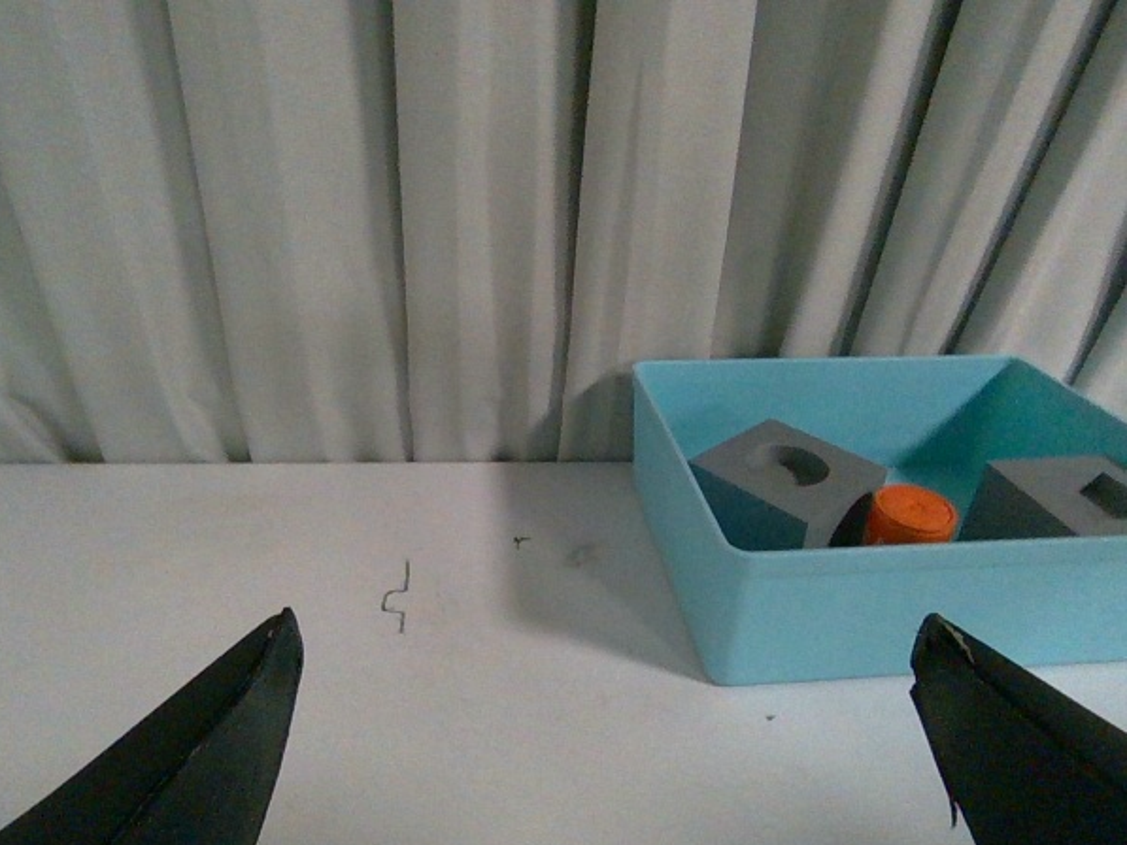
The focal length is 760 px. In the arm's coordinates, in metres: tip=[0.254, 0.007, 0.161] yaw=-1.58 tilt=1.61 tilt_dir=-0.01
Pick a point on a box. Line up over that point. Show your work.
Box: at (825, 604)
Where the gripper would land: below the picture
Offset right in the picture ≈ 0.157 m
Offset up in the picture ≈ 0.231 m
Picture right, in the arm's axes = (cos(yaw), sin(yaw)) = (cos(-1.58), sin(-1.58)) = (-0.009, -1.000)
Picture up, in the arm's axes = (-sin(yaw), cos(yaw)) = (1.000, -0.009)
Move = offset right · picture right + offset up · picture up = 0.157 · (-0.009, -1.000) + 0.231 · (1.000, -0.009) = (0.230, -0.159) m
Target = tip + move = (0.254, 0.007) + (0.230, -0.159) = (0.484, -0.152) m
Length of the move = √(0.230² + (-0.159)²) = 0.280 m
Lined up to begin with (within 0.02 m)? 0.280 ≥ 0.02, so no
